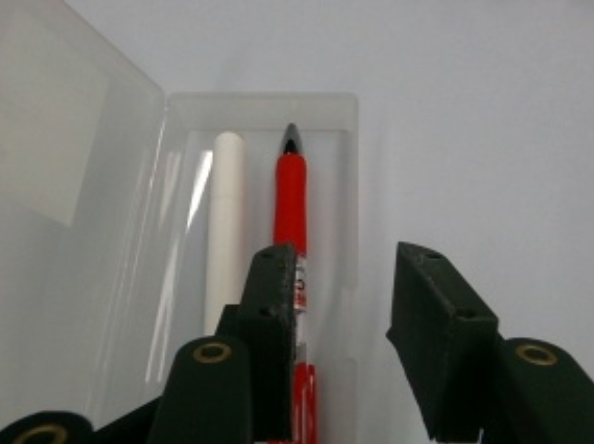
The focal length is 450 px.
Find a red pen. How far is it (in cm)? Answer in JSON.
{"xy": [288, 209], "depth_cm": 16.0}
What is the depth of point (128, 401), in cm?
15.0
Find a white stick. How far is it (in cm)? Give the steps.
Location: (226, 224)
Edge pixels: (209, 231), (243, 233)
Apparent size = √((243 - 209)² + (233 - 231)²) = 34 px
True size ≈ 1.2 cm
Distance = focal length · true size / apparent size = 450 · 1.2 / 34 = 15.9 cm
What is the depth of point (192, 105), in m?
0.18
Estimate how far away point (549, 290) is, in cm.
15.4
